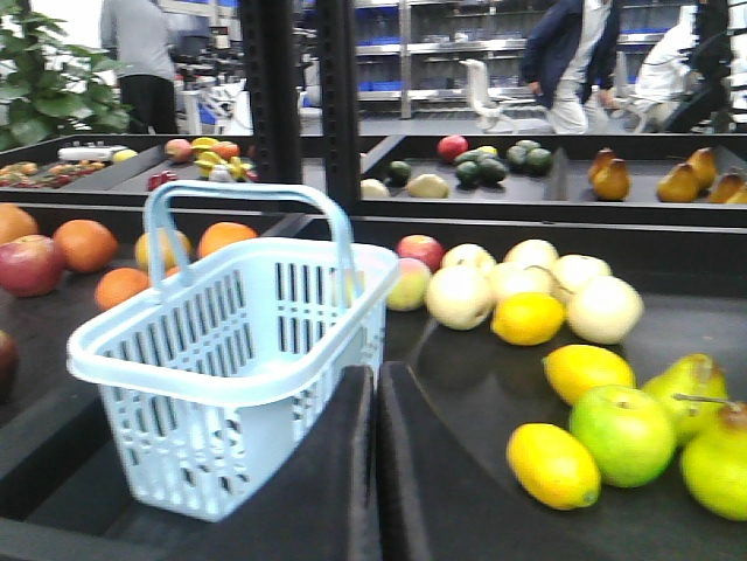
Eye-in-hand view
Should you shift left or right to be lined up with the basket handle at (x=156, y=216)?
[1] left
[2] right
1
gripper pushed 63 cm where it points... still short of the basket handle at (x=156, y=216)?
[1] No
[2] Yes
1
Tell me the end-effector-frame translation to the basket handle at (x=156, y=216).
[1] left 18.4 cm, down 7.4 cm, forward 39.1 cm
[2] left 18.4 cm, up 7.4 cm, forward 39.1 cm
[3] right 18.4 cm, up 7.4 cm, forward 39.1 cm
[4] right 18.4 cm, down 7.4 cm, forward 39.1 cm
1
